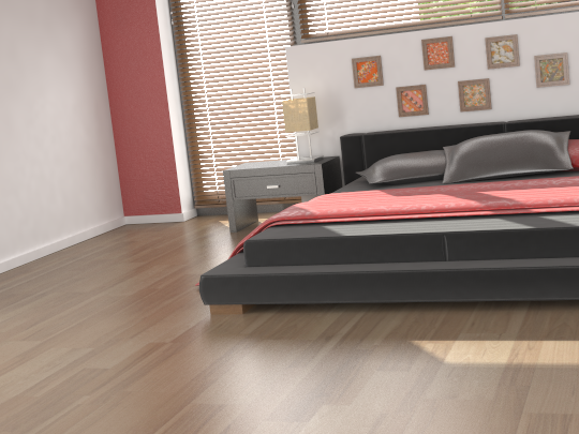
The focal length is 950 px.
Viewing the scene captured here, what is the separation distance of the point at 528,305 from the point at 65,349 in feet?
6.32

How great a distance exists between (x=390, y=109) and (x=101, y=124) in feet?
7.22

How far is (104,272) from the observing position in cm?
554

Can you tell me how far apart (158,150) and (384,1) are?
201cm

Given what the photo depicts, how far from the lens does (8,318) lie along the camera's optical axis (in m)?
4.67

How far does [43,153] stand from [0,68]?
676 mm

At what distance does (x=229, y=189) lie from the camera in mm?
6368

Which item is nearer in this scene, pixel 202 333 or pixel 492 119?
pixel 202 333

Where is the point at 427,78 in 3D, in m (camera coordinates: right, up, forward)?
(0.90, 0.91, 6.22)

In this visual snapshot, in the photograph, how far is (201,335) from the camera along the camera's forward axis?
13.1 ft

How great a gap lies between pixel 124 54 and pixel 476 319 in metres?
4.14

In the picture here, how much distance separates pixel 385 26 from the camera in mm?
6534

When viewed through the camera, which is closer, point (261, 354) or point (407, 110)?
point (261, 354)

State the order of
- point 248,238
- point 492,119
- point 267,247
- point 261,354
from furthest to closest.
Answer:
1. point 492,119
2. point 248,238
3. point 267,247
4. point 261,354

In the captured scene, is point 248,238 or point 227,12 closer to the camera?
point 248,238

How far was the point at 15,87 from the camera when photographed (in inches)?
240

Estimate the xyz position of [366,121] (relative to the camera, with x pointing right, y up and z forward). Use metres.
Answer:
(0.52, 0.65, 6.42)

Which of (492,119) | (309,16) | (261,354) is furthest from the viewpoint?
(309,16)

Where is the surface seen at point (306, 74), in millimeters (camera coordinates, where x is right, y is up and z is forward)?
(114, 980, 6500)

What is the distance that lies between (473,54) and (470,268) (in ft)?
8.52

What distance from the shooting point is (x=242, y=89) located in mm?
6963

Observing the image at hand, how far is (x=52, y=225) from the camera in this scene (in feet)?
21.1

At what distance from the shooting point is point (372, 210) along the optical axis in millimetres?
4503
